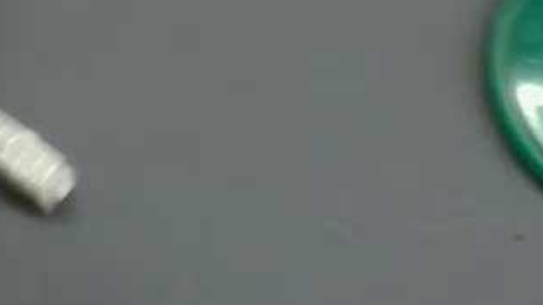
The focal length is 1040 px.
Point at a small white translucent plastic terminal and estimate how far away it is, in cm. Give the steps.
Pixel: (4, 145)
Opposite edges: (5, 180), (38, 135)
Span in pixels = √((38 − 5)² + (180 − 135)²) = 56 px
True span ≈ 1.5 cm
Depth = focal length × true span ÷ span in pixels = 1040 × 1.5 ÷ 56 = 27.9 cm
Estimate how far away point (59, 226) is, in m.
0.292
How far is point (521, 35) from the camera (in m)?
0.314
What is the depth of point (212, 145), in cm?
30.1
